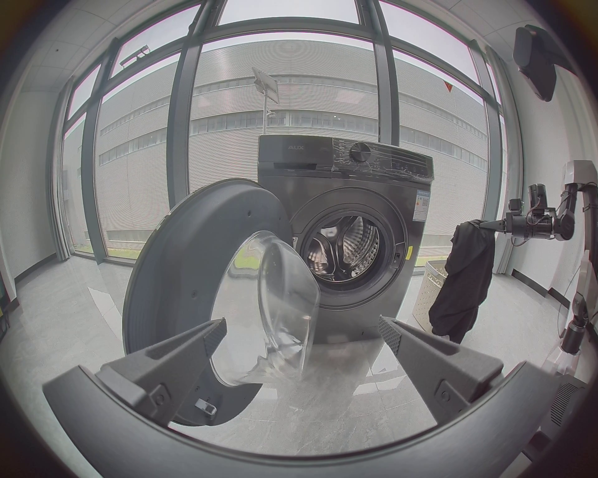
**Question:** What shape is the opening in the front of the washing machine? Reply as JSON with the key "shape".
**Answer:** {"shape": "round"}

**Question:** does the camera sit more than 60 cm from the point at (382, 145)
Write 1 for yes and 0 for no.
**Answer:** 0

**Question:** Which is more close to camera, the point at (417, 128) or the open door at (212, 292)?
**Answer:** The open door at (212, 292).

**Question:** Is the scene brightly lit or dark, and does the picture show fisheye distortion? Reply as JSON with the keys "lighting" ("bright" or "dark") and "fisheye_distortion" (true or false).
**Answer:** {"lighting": "bright", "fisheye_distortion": true}

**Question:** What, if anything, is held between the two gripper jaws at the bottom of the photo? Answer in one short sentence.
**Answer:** The jaws are open and nothing is gripped between them.

